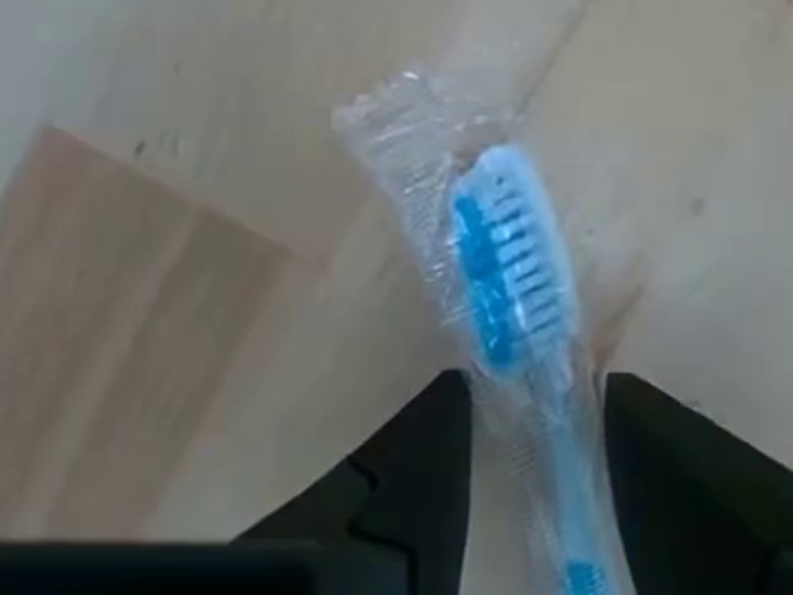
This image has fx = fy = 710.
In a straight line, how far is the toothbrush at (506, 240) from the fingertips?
2.5 centimeters.
